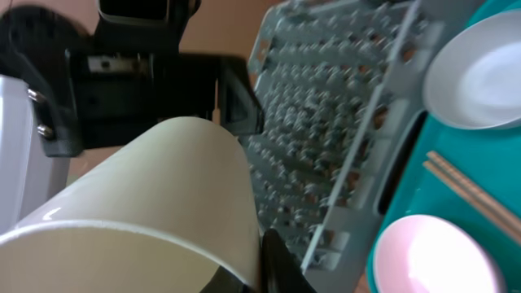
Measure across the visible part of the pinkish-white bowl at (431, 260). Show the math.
Actual span ≈ 11.0 cm
Opposite edges: (374, 253), (487, 253)
Apparent span = 487 − 374 = 113 px
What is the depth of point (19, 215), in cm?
24.6
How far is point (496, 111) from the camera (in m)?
0.279
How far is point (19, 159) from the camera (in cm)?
23.3
